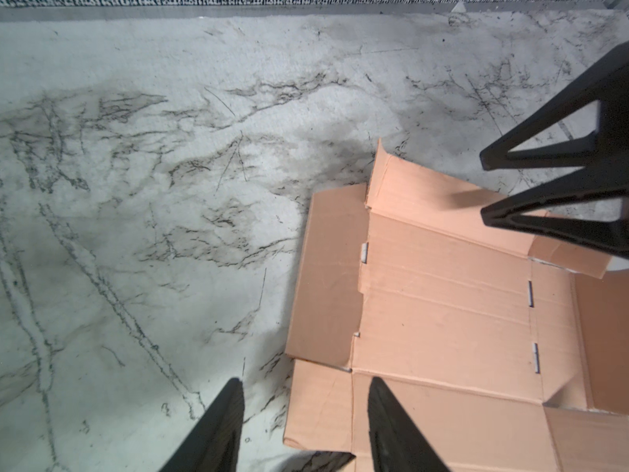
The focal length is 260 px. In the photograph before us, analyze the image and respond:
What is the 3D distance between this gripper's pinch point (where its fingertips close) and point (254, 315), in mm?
68

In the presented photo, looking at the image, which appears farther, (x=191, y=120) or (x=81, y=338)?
(x=191, y=120)

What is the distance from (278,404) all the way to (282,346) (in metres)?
0.028

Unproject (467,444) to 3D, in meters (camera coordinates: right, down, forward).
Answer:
(0.095, 0.121, 0.165)

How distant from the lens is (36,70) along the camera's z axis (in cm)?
15.5

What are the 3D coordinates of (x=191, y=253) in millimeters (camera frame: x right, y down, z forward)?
(-72, 10, 152)

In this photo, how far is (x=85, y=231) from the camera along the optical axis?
0.139 m

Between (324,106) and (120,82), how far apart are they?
0.461 feet

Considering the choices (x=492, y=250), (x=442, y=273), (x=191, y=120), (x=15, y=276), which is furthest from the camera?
(x=492, y=250)

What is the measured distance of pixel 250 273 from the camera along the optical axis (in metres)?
0.159

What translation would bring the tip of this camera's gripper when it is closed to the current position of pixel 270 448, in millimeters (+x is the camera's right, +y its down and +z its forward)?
(-19, 53, 44)

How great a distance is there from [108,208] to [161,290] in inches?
2.12

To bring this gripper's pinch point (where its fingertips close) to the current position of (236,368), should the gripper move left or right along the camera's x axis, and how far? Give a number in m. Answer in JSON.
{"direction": "left", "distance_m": 0.039}

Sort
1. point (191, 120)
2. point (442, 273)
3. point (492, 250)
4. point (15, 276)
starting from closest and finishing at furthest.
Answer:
point (15, 276), point (191, 120), point (442, 273), point (492, 250)

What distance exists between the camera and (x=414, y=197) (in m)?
0.194

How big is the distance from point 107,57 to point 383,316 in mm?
242

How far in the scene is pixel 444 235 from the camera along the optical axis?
8.24 inches

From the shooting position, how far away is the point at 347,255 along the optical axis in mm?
151

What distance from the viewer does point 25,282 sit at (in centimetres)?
12.5

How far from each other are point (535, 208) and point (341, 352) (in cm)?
13.0

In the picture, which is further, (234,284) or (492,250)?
(492,250)

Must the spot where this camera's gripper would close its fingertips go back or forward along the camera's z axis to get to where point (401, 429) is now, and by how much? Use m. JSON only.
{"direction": "back", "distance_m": 0.023}

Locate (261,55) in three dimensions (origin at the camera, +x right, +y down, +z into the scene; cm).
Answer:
(-4.2, -13.2, 20.8)

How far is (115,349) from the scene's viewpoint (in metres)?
0.129

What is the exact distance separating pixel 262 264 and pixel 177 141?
0.093m

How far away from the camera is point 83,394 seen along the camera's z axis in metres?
0.120
